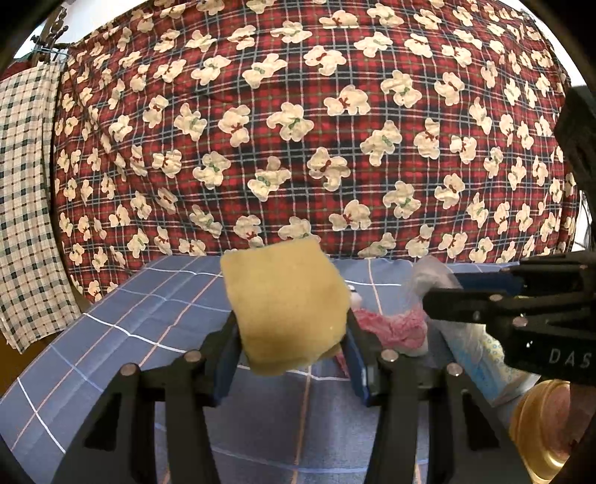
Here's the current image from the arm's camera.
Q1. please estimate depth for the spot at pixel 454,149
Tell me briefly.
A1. Maybe 31.3 cm.

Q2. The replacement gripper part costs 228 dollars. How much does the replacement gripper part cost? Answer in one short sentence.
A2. The replacement gripper part costs 228 dollars.

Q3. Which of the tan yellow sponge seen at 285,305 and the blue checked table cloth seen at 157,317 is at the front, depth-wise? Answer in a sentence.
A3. Pretty sure it's the tan yellow sponge.

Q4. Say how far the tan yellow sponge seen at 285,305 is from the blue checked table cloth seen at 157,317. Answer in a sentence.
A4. My estimate is 25.6 cm.

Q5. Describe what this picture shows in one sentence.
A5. A black robot gripper holds a tan, sponge-like block above a blue checked cloth, with a red plaid teddy bear fabric hanging behind it.

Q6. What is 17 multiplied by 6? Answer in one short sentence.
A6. 17 multiplied by 6 is 102.

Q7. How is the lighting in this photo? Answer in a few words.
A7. Fairly bright and even

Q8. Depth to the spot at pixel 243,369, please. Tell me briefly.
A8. Somewhere near 19.6 cm.

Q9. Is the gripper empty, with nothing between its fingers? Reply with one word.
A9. No

